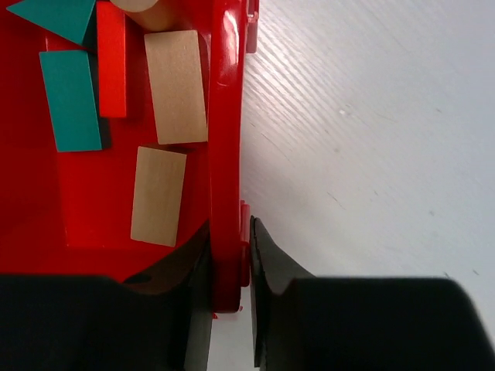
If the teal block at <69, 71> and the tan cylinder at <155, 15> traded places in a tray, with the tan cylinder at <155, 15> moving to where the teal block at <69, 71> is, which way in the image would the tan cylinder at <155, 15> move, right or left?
left

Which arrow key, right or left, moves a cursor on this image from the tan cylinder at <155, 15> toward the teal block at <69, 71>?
left

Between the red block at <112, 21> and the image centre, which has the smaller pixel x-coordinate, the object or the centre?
the object

